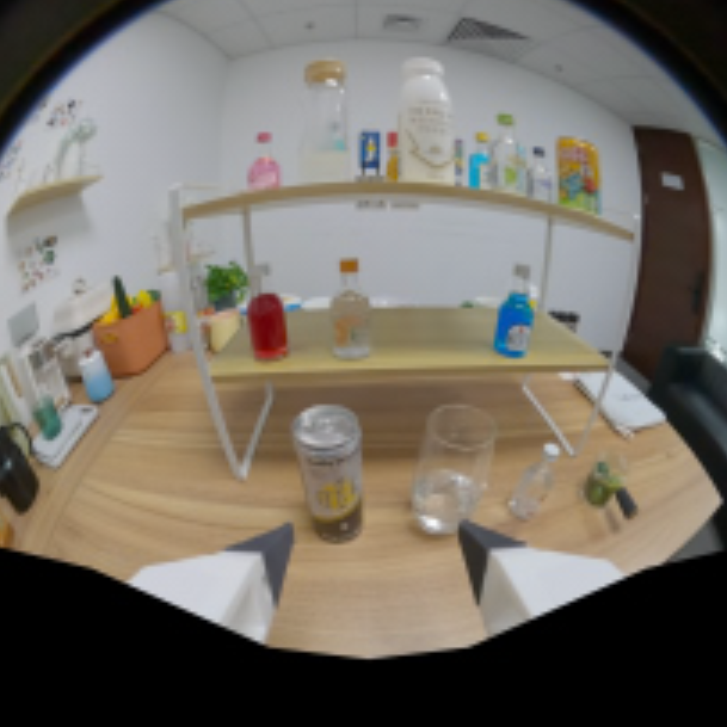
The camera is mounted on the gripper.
**Question:** how far away is the wooden table located at (166, 485) from the camera in this shot
(in mm) Just the number.
**Answer:** 345

**Question:** What distance separates the spot at pixel (141, 370) from the camera, in mm? Just the number.
**Answer:** 639

**Question:** what's the real distance the wooden table located at (166, 485) to the spot at pixel (438, 578)
(in mm) Just the number.
**Answer:** 363

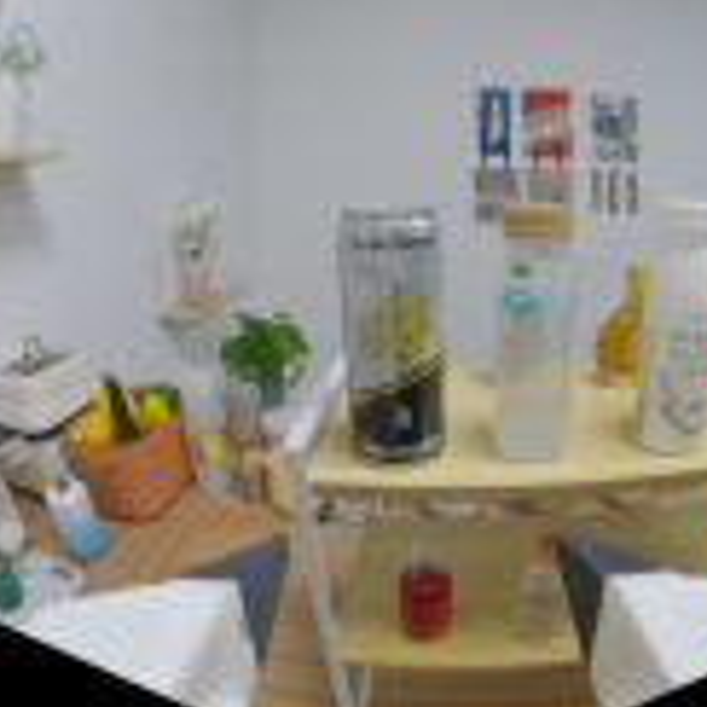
**Question:** how far away is the two-level wooden shelf rack located at (634, 483) from the camera in this shot
(in mm) Just the number.
**Answer:** 245

**Question:** What distance separates the potted plant located at (263, 350) from the camera, in mm? Just the number.
**Answer:** 1514

**Question:** what's the real distance the orange basket located at (130, 460) to the white bottle located at (686, 327)
(in mm) Just the number.
**Answer:** 719

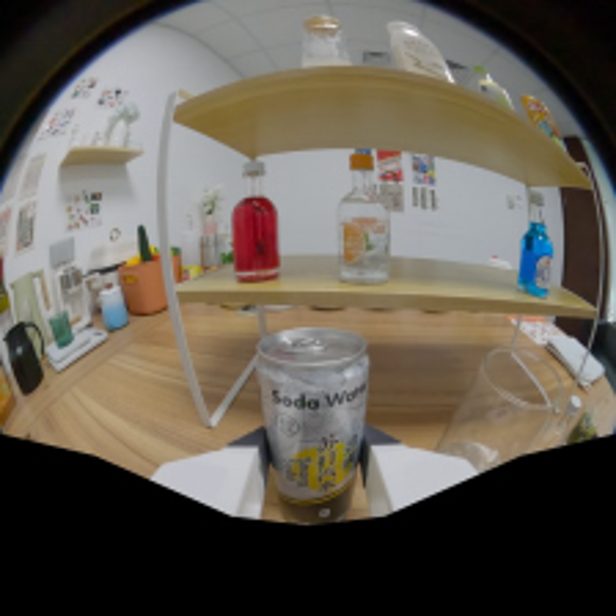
**Question:** how far away is the two-tier shelf located at (386, 281) from the camera in this shot
(in mm) Just the number.
**Answer:** 173

**Question:** What distance separates the potted plant located at (144, 281) from the camera, in mm? Just the number.
**Answer:** 540

**Question:** what's the real distance the two-tier shelf located at (386, 281) to the counter located at (125, 400)
(in mm) Just the number.
**Answer:** 362

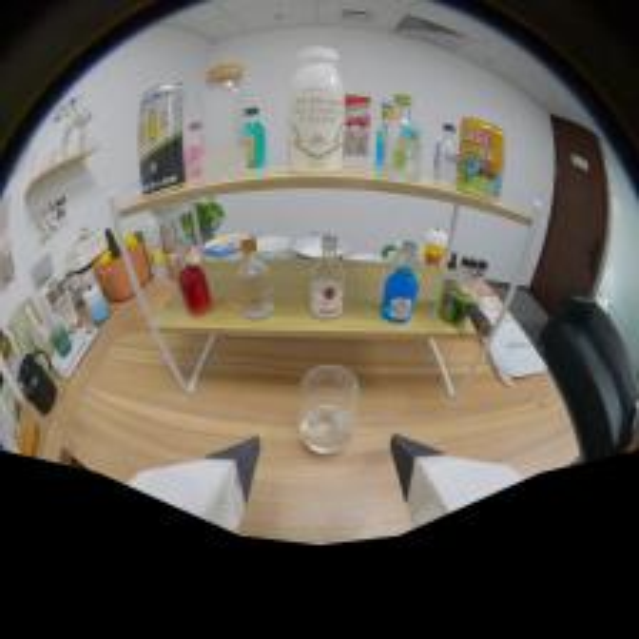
**Question:** how far away is the two-tier shelf located at (306, 318) from the camera in this shot
(in mm) Just the number.
**Answer:** 308

**Question:** What distance separates the wooden table located at (172, 415) from the camera, in mm? Just the number.
**Answer:** 352

**Question:** what's the real distance the red bottle located at (195, 286) to the wooden table located at (172, 415)
(in mm) Just the number.
**Answer:** 237

